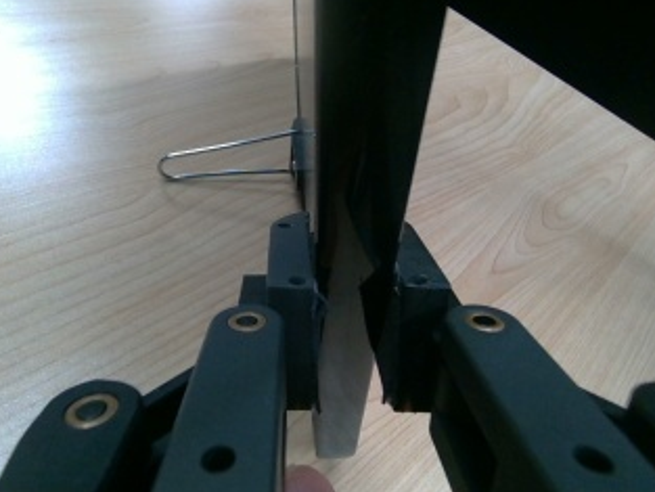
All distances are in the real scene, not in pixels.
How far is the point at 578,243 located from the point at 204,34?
0.297 meters

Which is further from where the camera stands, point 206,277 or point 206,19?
point 206,19

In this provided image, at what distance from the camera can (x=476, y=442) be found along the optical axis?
0.231ft

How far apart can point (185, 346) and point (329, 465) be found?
6.8 centimetres

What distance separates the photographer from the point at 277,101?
0.300 metres

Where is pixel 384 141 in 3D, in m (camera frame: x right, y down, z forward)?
(0.008, -0.015, 0.066)

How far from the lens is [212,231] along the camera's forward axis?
0.685 ft

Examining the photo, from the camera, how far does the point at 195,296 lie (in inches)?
7.22

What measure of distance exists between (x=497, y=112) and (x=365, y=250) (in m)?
0.373

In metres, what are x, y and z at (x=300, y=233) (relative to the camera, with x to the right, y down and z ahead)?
(-0.006, -0.003, 0.100)

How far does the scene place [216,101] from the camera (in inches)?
10.91

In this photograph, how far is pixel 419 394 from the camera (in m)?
0.085

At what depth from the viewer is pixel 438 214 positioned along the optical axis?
27.8 cm

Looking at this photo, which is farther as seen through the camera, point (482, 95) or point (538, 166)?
point (482, 95)

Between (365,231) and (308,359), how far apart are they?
0.025 meters

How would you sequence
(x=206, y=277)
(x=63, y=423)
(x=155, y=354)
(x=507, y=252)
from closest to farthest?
1. (x=63, y=423)
2. (x=155, y=354)
3. (x=206, y=277)
4. (x=507, y=252)

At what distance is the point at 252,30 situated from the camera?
0.356m
